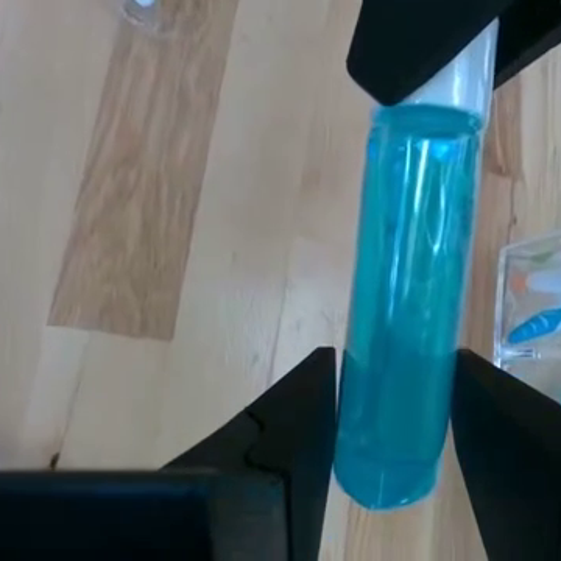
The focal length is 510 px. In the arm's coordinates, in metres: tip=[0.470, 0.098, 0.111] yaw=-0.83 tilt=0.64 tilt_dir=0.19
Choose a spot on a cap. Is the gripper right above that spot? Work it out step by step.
Cap: at (463, 78)
Spot straight below the gripper: (392, 368)
Gap right in the image: about -0.003 m
Gap up in the image: about 0.049 m
Image right, in the arm's axes = (cos(yaw), sin(yaw)) = (cos(-0.83), sin(-0.83)) = (0.675, -0.738)
Image up, in the arm's axes = (-sin(yaw), cos(yaw)) = (0.738, 0.675)
Move = gap right * image right + gap up * image up = -0.003 * (0.675, -0.738) + 0.049 * (0.738, 0.675) = (0.034, 0.035) m
Goal = tip + move = (0.470, 0.098) + (0.034, 0.035) = (0.504, 0.133) m
Distance to move = sqrt(0.034^2 + 0.035^2) = 0.049 m
Lined up (within 0.02 m)? 0.049 >= 0.02, so no
